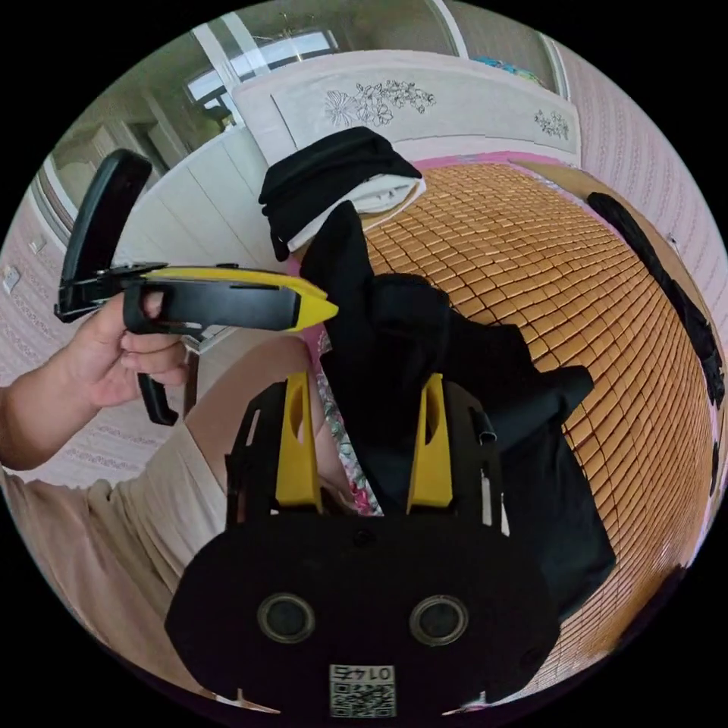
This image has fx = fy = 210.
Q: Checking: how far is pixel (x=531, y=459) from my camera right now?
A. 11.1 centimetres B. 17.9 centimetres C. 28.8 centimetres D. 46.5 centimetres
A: B
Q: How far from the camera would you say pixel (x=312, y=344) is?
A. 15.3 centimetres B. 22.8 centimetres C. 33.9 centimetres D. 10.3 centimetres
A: C
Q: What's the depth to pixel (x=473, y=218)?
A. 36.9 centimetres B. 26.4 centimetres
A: A
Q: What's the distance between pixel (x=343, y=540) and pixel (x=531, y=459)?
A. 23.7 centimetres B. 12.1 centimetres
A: A
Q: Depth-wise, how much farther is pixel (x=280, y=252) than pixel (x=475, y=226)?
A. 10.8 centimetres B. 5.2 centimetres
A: A
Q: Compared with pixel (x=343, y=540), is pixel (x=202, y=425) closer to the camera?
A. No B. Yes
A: A
